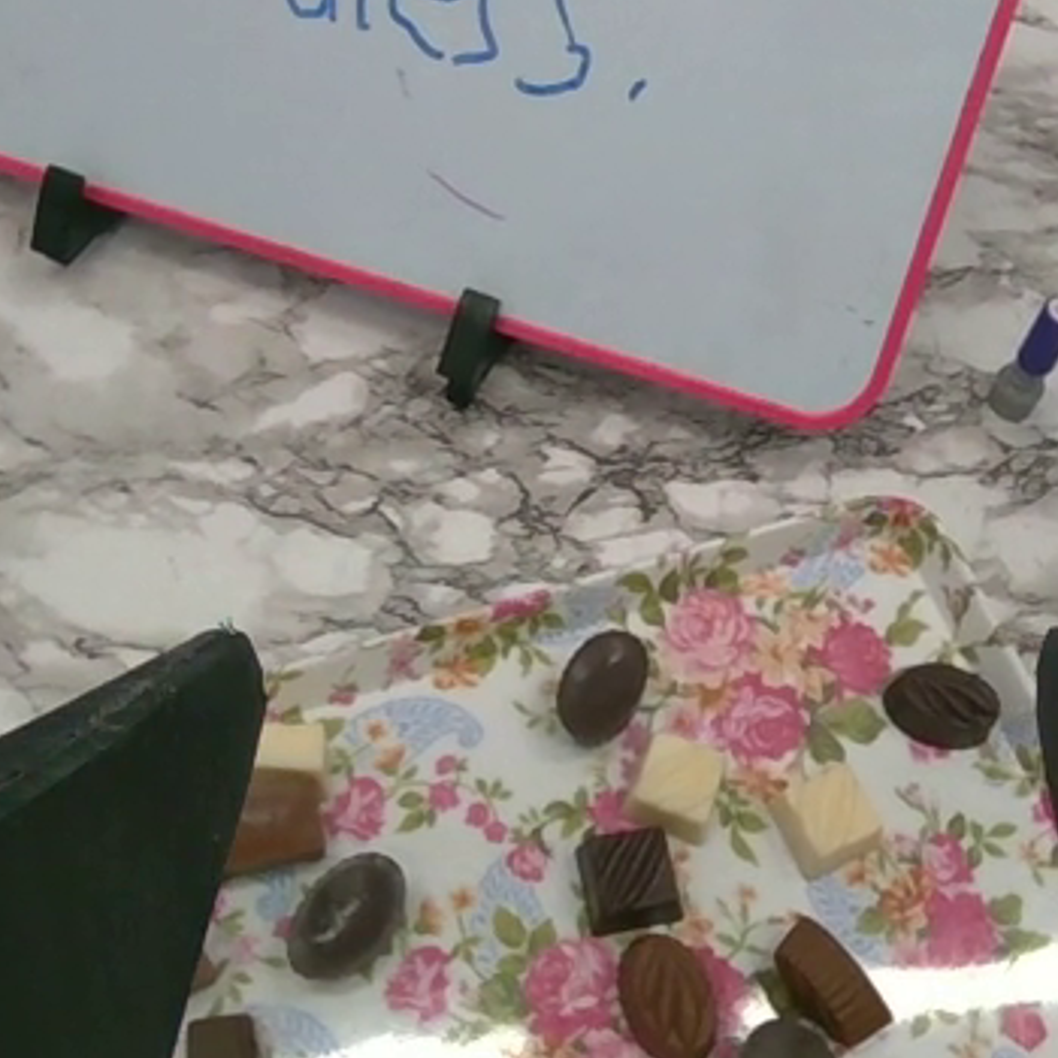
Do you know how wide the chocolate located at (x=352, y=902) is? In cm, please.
approx. 2.6 cm

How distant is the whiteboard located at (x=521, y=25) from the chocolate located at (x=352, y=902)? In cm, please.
approx. 27.3 cm

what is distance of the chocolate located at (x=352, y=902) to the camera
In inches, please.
approx. 13.8 in

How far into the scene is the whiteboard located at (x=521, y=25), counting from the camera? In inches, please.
approx. 16.7 in

